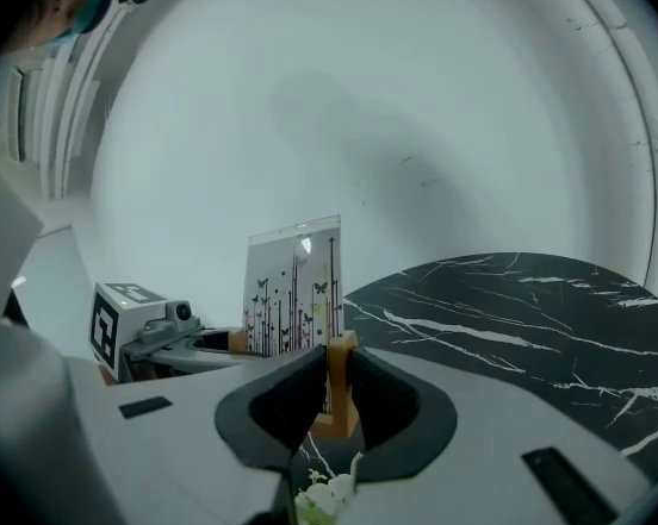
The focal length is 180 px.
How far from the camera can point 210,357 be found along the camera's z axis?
10.6cm

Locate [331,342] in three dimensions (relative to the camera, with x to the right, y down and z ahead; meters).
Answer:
(0.001, 0.051, 0.109)

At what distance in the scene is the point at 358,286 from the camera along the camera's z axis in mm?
555

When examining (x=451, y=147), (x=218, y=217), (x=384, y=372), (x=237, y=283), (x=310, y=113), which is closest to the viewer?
(x=384, y=372)

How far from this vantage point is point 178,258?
0.791 metres

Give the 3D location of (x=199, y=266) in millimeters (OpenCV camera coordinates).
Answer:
(-599, 16, 744)

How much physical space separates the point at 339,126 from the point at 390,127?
0.445 ft

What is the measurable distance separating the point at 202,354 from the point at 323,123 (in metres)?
0.553

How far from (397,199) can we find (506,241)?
1.118 feet

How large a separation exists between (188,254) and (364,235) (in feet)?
2.636

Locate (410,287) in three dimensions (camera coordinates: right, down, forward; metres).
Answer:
(0.199, 0.062, 0.411)

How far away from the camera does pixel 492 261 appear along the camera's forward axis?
309 mm

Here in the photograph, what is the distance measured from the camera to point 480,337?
195 millimetres

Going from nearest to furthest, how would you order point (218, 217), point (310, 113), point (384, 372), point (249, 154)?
point (384, 372) < point (310, 113) < point (249, 154) < point (218, 217)

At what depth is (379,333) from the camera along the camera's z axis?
0.327 metres

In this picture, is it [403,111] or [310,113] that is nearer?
[403,111]

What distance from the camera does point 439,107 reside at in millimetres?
322

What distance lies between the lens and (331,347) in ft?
0.352

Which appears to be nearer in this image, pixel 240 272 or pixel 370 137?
pixel 370 137

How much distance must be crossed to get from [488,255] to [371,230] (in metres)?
0.308

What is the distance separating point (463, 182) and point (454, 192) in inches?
1.35

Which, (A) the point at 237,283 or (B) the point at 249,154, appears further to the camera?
(A) the point at 237,283

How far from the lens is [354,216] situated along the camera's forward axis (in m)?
0.490
